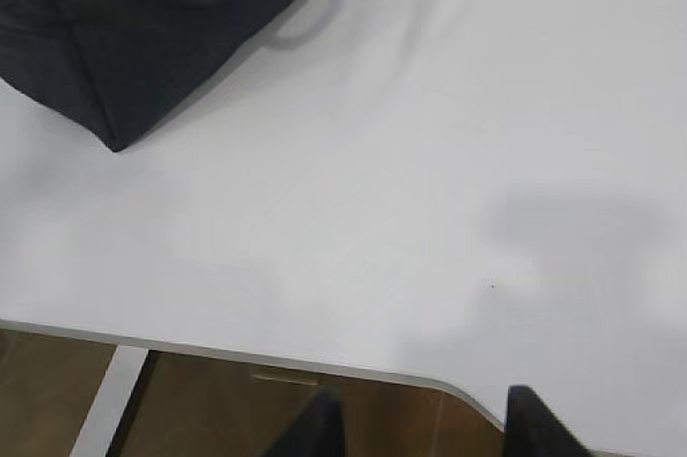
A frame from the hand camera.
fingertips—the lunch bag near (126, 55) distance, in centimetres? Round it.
37 centimetres

